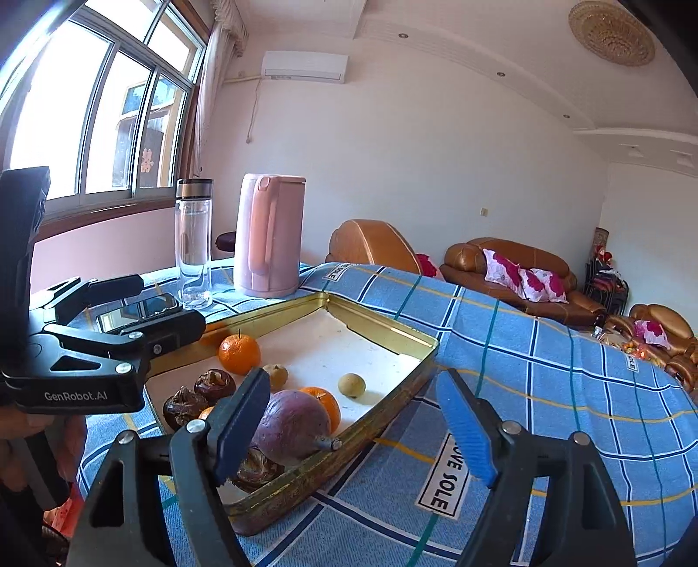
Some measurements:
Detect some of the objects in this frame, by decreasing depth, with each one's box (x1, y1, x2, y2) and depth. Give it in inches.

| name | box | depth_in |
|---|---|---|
| brown leather sofa | [440, 237, 606, 328] | 94.2 |
| pink floral pillow | [530, 268, 568, 303] | 90.1 |
| pink floral pillow | [483, 249, 526, 299] | 85.2 |
| pink floral pillow | [519, 268, 549, 302] | 83.5 |
| brown leather sofa | [325, 219, 421, 274] | 54.9 |
| pink kettle | [233, 174, 306, 298] | 17.1 |
| clear glass bottle | [175, 178, 213, 309] | 13.5 |
| small green-yellow fruit | [338, 373, 366, 398] | 10.0 |
| small green-yellow fruit | [263, 364, 288, 391] | 9.8 |
| dark brown fruit | [194, 369, 236, 405] | 8.4 |
| orange tangerine | [300, 386, 341, 434] | 8.0 |
| dark brown fruit | [163, 386, 209, 431] | 6.8 |
| purple round fruit | [252, 390, 341, 466] | 5.6 |
| dark brown fruit | [231, 446, 284, 492] | 5.5 |
| gold rectangular tray | [147, 292, 438, 535] | 4.2 |

